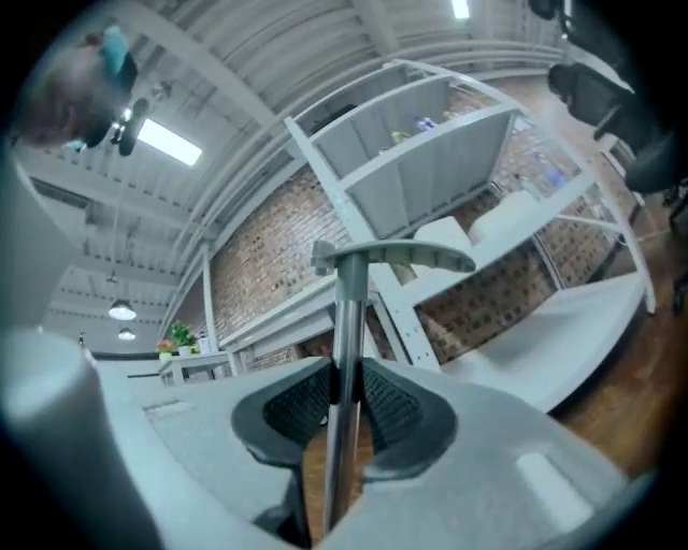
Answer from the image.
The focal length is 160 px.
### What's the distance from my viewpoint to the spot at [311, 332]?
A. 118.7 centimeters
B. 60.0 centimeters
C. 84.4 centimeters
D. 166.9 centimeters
B.

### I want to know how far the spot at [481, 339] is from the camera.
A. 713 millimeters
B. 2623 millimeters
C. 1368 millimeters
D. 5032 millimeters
A.

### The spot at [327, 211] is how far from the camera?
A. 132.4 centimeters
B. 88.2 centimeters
A.

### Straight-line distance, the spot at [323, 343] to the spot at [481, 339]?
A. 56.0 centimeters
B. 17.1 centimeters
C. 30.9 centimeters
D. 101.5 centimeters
D.

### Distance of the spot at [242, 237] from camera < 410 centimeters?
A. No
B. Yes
B.

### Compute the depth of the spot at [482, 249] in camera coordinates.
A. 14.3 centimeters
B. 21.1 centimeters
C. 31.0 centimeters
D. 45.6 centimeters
C.

